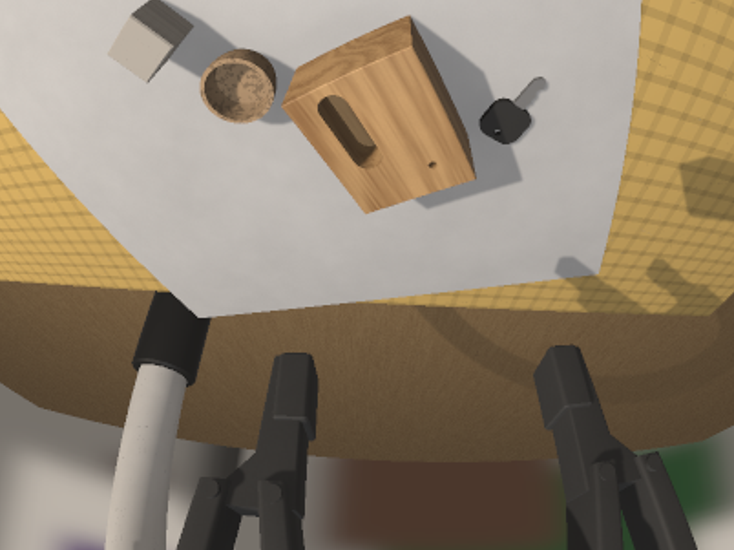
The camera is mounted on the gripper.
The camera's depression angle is 36 degrees.
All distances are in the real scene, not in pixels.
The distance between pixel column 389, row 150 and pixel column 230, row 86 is 9.1cm.
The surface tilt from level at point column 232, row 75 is 0 degrees.
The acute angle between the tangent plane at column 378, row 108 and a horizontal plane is 0 degrees.
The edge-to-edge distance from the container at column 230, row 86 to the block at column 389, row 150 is 0.9cm.
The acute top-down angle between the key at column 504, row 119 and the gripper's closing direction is 63 degrees.
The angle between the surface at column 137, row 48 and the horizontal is 0 degrees.
